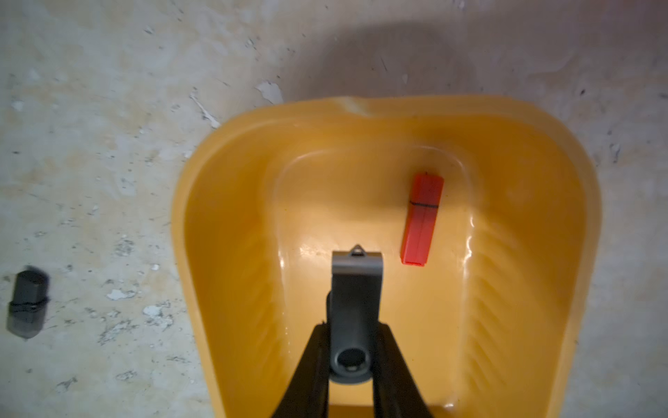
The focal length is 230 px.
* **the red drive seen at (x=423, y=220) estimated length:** 5.5 centimeters
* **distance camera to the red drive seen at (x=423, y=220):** 14.4 centimeters
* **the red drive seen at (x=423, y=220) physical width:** 1.7 centimeters
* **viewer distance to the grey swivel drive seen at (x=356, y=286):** 7.2 centimeters
